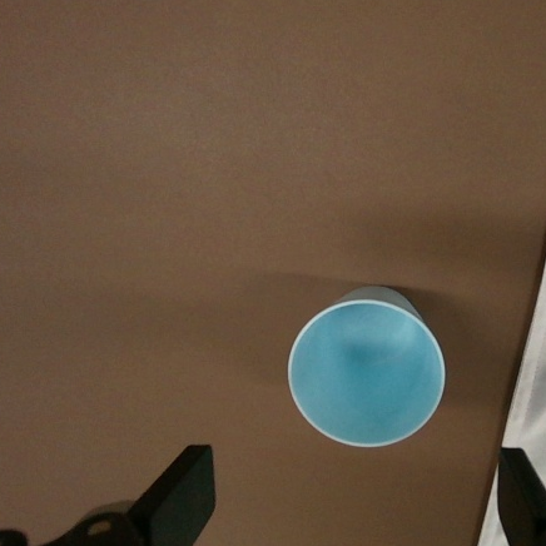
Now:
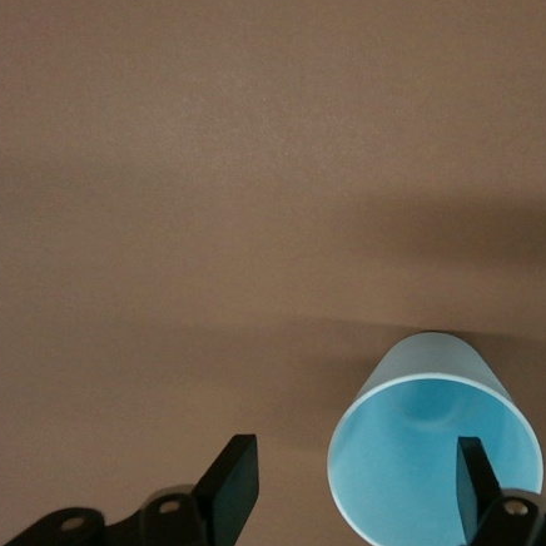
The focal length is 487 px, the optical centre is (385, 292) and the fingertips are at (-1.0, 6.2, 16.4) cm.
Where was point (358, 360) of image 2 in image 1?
[315, 307]
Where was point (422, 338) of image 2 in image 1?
[366, 289]
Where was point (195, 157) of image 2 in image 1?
[189, 138]
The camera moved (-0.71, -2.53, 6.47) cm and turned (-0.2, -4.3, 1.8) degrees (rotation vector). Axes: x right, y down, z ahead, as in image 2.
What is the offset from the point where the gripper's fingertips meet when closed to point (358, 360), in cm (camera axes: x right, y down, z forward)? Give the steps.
In image 1: (315, 307)
Lens distortion: small
With the camera's turn undone = (315, 307) rotated by (0.2, 4.3, -1.8) degrees = (352, 307)
Parallax in y = 307 - 360 = -53 px
Pixels from centre = 307 - 292 = 15 px
Depth = (focal length × move down - pixels from centre × move ahead) / parallax = (487 × (-2.53) - 15 × 6.47) / (-53) = (-1232.11 - 97.05) / (-53) = -1329.16 / (-53) = 25.1 cm
Right of the camera = (x - centre x) × depth / focal length = (358 - 385) × 25.1 / 487 = -1.4 cm
Down from the camera = (y - centre y) × depth / focal length = (360 - 292) × 25.1 / 487 = 3.5 cm
Offset = (right, down, depth) - fingertips = (-1.4, 3.5, 25.1) - (-1.0, 6.2, 16.4) = (-0.4, -2.7, 8.7) cm
Between the fingers? no
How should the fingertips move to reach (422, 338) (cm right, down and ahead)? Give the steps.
In image 1: (366, 289)
Lens distortion: small
With the camera's turn undone = (366, 289) rotated by (0.2, 4.3, -1.8) degrees = (402, 287)
Parallax in y = 287 - 338 = -51 px
Pixels from centre = 287 - 292 = -5 px
Depth = (focal length × move down - pixels from centre × move ahead) / parallax = (487 × (-2.53) - (-5) × 6.47) / (-51) = (-1232.11 - (-32.35)) / (-51) = -1199.76 / (-51) = 23.5 cm
Right of the camera = (x - centre x) × depth / focal length = (422 - 385) × 23.5 / 487 = 1.8 cm
Down from the camera = (y - centre y) × depth / focal length = (338 - 292) × 23.5 / 487 = 2.2 cm
Offset = (right, down, depth) - fingertips = (1.8, 2.2, 23.5) - (-1.0, 6.2, 16.4) = (2.8, -4.0, 7.1) cm
Between the fingers? no
